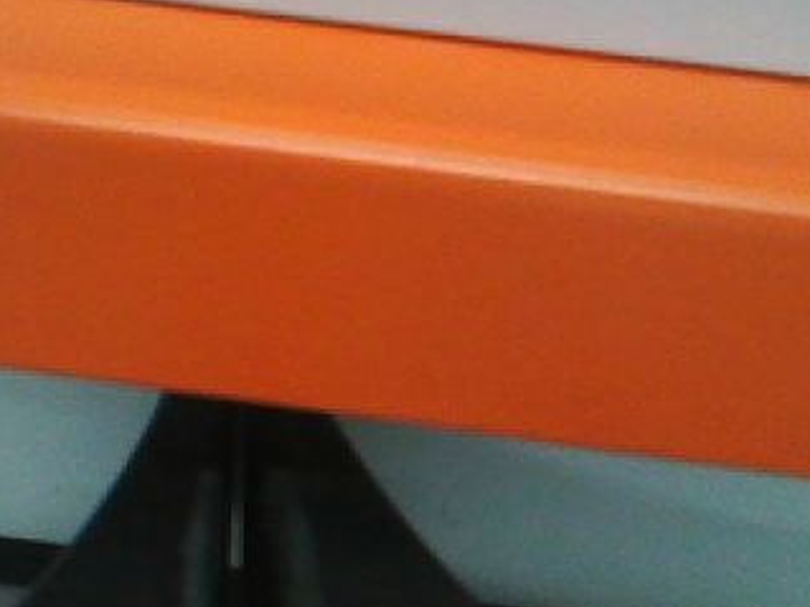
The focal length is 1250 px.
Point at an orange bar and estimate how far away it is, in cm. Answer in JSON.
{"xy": [760, 273], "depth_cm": 7.8}
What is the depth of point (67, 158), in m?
0.08
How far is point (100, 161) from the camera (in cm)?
8.2
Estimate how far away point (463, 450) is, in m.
0.12
